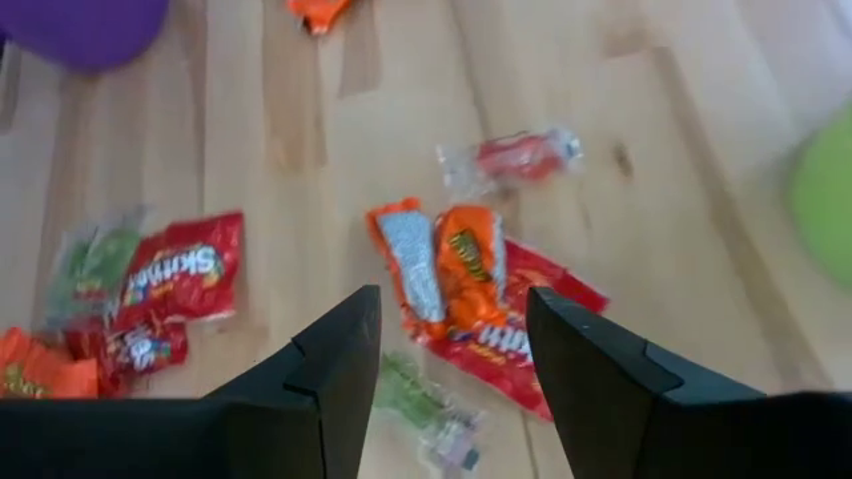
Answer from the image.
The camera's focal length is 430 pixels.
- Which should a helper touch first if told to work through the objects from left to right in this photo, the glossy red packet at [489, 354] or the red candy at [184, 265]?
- the red candy
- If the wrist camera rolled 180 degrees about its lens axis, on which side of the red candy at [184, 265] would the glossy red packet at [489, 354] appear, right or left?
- left
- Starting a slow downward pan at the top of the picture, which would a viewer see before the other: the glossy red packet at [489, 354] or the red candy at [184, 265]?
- the red candy
